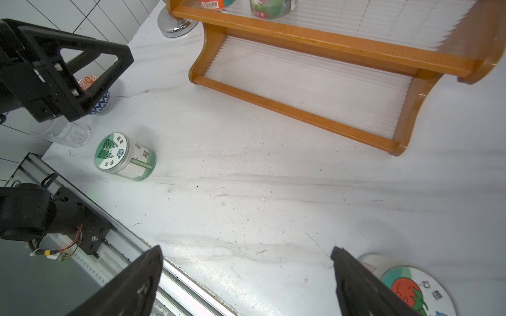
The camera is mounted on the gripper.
### Along the gripper's axis, how far is the tomato-lid seed container at pixel (413,287) ahead of the jaws in centimeters? Leave out the unit.
6.1

### distance from camera to the green-lid seed container at pixel (124,156) in centimeters? Leave out the unit.
35.6

### How far must I translate sideways so my jaws align with the green-lid seed container at pixel (124,156) in centimeters? Leave out the unit. Positive means right.
-24.7

### With depth held fixed, what translation aligns the gripper with the tomato-lid seed container at pixel (413,287) in centimeters? Leave out the unit. Count right and up as positive.
(19.5, -13.1)

